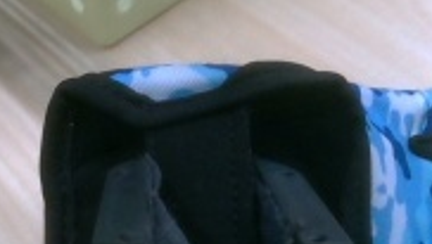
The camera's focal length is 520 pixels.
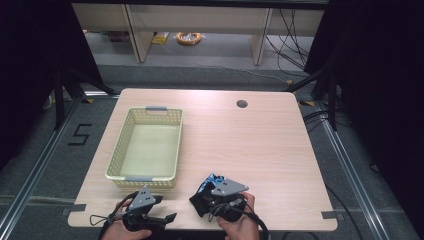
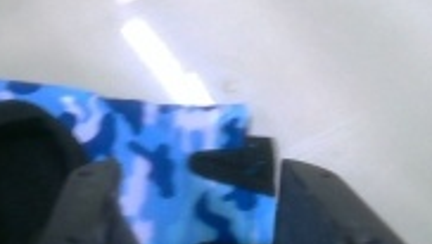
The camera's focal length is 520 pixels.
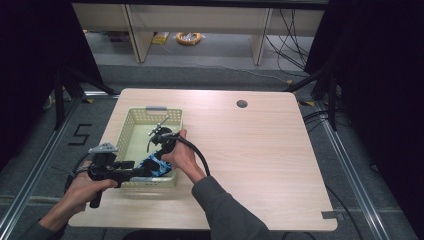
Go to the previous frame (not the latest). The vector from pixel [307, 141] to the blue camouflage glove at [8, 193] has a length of 9 cm.
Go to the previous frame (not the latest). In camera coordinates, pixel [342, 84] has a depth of 18 cm.
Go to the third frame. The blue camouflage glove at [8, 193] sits 13 cm from the camera.
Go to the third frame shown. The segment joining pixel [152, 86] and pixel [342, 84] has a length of 6 cm.
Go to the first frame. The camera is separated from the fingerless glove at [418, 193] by 11 cm.
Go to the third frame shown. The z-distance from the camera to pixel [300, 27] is 19 cm.
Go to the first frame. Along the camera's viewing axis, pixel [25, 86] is 21 cm out.
